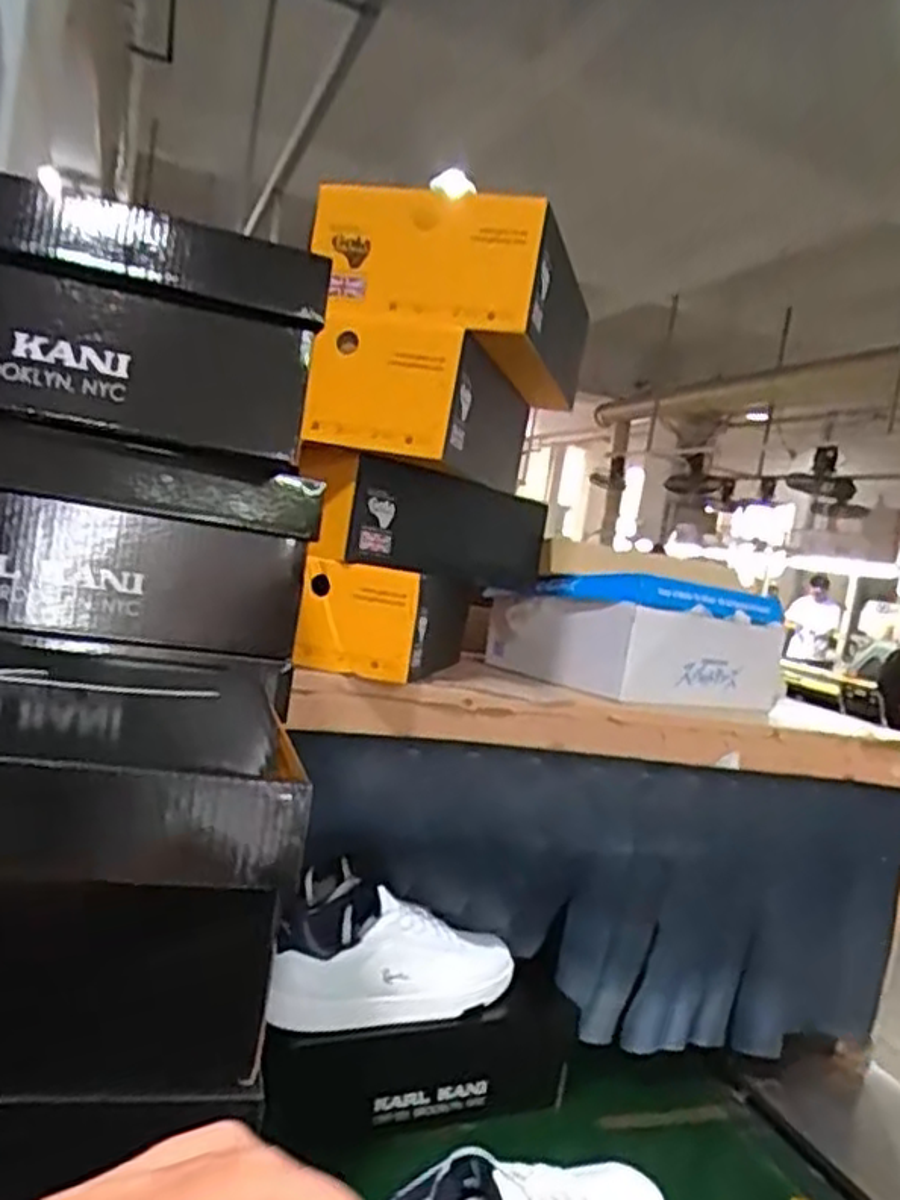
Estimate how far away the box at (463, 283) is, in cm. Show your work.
Opposite edges: (326, 309), (588, 309)
Actual size ≈ 27.7 cm
Apparent size = 588 - 326 = 262 px
Focal length ≈ 910 px
Depth = focal length * actual size / apparent size = 910 * 27.7 / 262 = 96.2 cm
